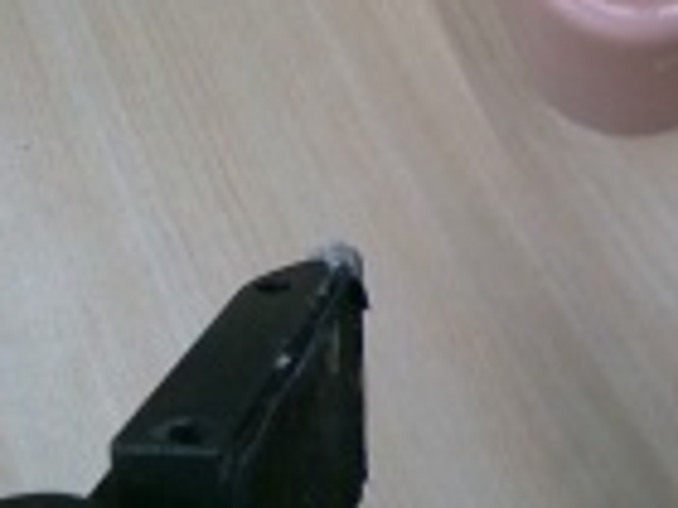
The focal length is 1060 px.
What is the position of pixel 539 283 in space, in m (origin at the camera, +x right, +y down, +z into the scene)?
(0.034, 0.005, 0.177)

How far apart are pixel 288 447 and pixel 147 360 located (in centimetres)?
11.3

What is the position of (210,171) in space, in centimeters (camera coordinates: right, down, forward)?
(-2.1, -1.5, 19.5)

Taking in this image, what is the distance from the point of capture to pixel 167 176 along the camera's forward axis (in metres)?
0.20

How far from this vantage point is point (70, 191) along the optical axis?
20.0 centimetres

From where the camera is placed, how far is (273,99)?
0.644 feet

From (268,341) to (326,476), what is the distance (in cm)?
1.3

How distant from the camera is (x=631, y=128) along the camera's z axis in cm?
17.6

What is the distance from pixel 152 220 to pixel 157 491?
127 mm

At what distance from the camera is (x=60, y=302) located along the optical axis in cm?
19.5

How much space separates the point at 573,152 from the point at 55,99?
95 mm

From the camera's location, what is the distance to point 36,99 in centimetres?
20.6

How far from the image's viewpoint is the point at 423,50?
0.631 ft

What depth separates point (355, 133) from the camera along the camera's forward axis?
191 millimetres

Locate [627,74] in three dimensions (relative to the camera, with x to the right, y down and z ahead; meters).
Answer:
(0.045, -0.028, 0.160)

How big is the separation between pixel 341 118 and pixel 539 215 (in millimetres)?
40

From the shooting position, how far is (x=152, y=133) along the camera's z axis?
7.85 inches

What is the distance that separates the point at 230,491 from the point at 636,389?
0.11m
